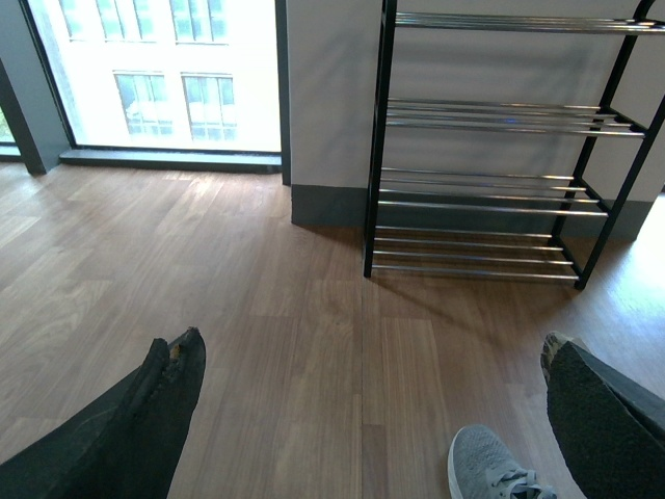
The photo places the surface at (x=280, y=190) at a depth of 52.8 inches.
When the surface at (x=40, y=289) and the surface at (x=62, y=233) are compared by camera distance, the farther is the surface at (x=62, y=233).
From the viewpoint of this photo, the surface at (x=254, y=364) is 28.6 inches away.
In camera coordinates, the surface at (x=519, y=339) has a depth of 30.8 inches.
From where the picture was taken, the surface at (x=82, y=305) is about 33.2 inches away.
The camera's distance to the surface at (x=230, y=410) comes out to 25.7 inches.
